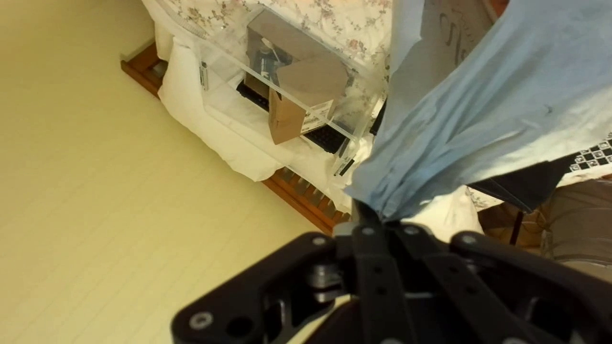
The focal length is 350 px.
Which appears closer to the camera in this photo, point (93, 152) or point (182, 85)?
point (182, 85)

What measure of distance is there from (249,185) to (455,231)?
3.219ft

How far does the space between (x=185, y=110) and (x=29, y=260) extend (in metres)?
0.792

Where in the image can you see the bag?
(482, 110)

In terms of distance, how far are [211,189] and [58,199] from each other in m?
0.592

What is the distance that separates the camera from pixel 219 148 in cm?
153.8

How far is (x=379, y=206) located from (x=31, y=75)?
183.4 cm

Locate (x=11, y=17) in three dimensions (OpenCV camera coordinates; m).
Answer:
(-1.267, -0.669, 1.498)

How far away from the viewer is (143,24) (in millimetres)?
1718

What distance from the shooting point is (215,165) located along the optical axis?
169.5 cm

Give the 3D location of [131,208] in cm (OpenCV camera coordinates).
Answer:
(-74.7, 14.6, 148.4)

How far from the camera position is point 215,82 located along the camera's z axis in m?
1.233

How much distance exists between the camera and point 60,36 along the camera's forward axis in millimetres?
1558

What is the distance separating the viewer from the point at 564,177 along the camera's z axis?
93.8cm

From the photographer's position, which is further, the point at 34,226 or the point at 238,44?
the point at 34,226

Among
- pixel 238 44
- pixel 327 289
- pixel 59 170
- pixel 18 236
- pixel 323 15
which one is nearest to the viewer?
pixel 327 289

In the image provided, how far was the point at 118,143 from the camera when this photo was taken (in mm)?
1539

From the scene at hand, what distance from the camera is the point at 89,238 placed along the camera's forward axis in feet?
4.541
